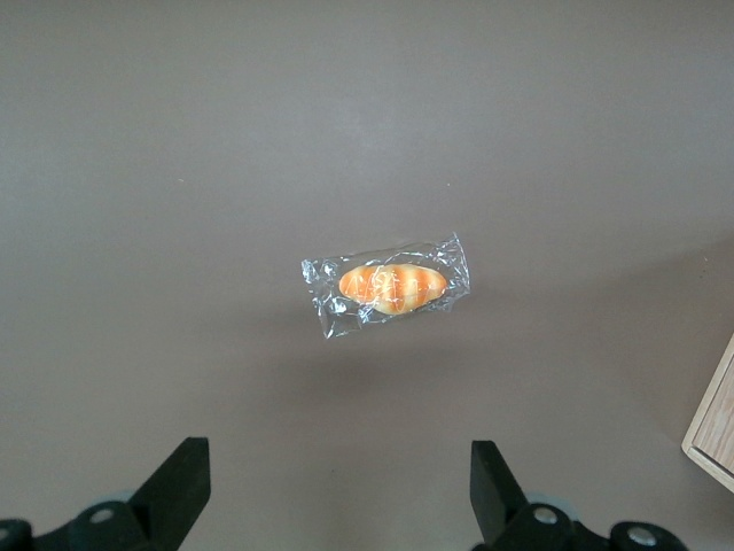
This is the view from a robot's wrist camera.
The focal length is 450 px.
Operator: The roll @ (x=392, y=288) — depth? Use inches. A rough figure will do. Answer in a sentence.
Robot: The roll @ (x=392, y=288) sits 21 inches from the camera.
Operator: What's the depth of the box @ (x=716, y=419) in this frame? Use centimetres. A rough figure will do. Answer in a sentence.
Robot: The box @ (x=716, y=419) lies at roughly 57 centimetres from the camera.
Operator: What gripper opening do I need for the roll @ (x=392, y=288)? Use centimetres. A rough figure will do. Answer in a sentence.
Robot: The real-world width of the roll @ (x=392, y=288) is close to 6 centimetres.
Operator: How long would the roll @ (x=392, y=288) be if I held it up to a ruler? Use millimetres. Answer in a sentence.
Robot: End to end, the roll @ (x=392, y=288) spans about 130 millimetres.
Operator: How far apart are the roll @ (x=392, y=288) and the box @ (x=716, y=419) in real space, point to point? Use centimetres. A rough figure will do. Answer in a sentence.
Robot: The box @ (x=716, y=419) lies at a distance from the roll @ (x=392, y=288) of about 45 centimetres.
